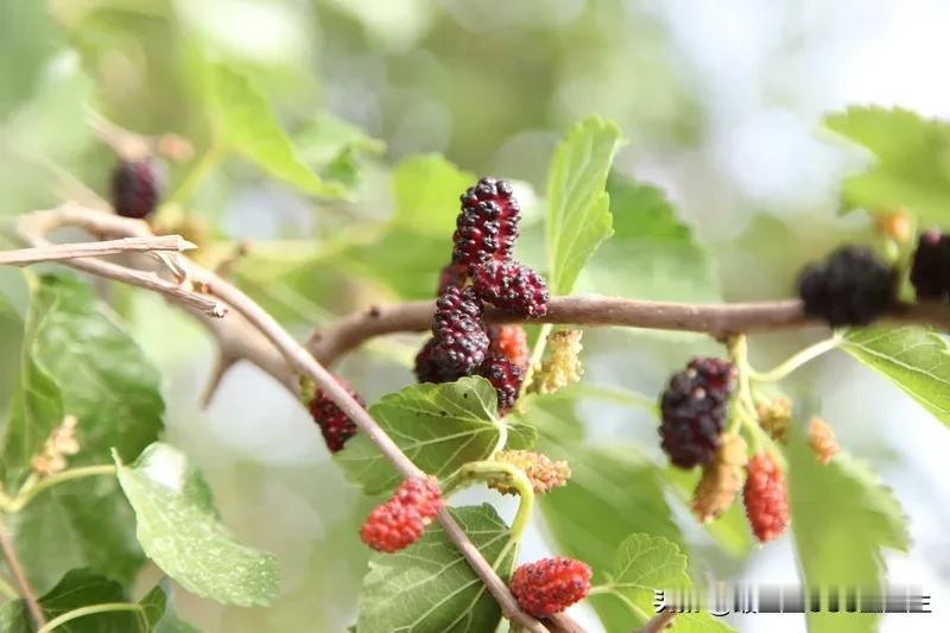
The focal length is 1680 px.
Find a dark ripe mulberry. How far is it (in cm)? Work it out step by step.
Location: (696, 411)
Edge pixels: (679, 466), (711, 359)
Size in the image = sqrt((711 - 679)^2 + (466 - 359)^2) = 112 px
True size ≈ 2.0 cm
Depth = focal length * true size / size in the image = 1680 * 2.0 / 112 = 30.0 cm
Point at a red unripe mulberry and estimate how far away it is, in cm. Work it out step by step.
Location: (766, 498)
Edge pixels: (761, 453), (770, 539)
Size in the image = sqrt((770 - 761)^2 + (539 - 453)^2) = 86 px
True size ≈ 1.6 cm
Depth = focal length * true size / size in the image = 1680 * 1.6 / 86 = 31.3 cm
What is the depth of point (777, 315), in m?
0.285
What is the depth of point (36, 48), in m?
0.331
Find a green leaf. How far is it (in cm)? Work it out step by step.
Location: (428, 431)
Edge pixels: (342, 467), (496, 403)
Size in the image = sqrt((496 - 342)^2 + (467 - 403)^2) = 167 px
True size ≈ 3.1 cm
Depth = focal length * true size / size in the image = 1680 * 3.1 / 167 = 31.2 cm
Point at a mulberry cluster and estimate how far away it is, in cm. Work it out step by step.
Location: (475, 287)
Edge pixels: (494, 181), (499, 411)
Size in the image = sqrt((499 - 494)^2 + (411 - 181)^2) = 230 px
True size ≈ 4.3 cm
Depth = focal length * true size / size in the image = 1680 * 4.3 / 230 = 31.4 cm
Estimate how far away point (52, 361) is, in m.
0.366
